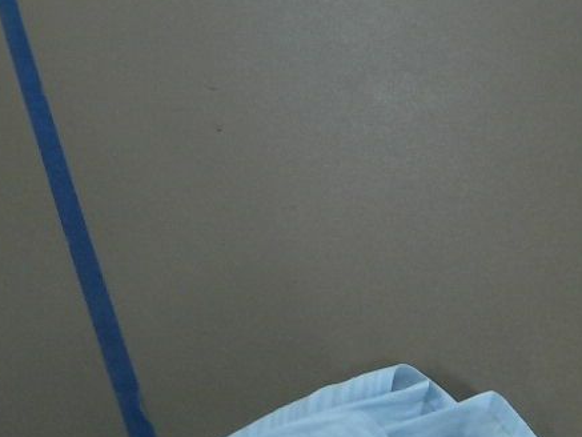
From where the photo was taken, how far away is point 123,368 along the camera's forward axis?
0.803 ft

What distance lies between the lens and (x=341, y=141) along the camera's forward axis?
27.1 cm

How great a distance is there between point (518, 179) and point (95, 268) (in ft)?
0.60

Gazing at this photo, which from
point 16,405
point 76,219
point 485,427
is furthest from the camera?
point 76,219

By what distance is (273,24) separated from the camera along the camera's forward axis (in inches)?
11.57

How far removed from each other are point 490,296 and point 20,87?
0.23 meters

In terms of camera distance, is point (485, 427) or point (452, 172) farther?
point (452, 172)

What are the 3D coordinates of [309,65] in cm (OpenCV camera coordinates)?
(0.9, -6.9, 28.5)

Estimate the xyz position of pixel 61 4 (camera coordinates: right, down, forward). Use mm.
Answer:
(-112, -104, 308)

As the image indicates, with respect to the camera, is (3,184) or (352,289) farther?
(3,184)

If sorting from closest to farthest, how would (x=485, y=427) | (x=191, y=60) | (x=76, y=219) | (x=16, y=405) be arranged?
(x=485, y=427) → (x=16, y=405) → (x=76, y=219) → (x=191, y=60)

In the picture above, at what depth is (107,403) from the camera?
0.24 meters

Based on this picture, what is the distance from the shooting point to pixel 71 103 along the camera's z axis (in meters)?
0.29

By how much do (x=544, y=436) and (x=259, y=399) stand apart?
107 millimetres

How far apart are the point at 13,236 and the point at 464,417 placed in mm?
200

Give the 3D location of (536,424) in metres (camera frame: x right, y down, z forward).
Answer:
(0.091, 0.076, 0.224)

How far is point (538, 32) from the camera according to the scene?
0.28 metres

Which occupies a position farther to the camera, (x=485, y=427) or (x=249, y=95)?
(x=249, y=95)

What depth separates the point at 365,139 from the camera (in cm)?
27.0

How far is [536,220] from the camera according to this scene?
0.25 metres

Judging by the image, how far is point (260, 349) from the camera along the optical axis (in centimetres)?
24.2

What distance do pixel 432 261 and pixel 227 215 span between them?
3.46 inches

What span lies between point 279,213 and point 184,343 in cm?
6.6
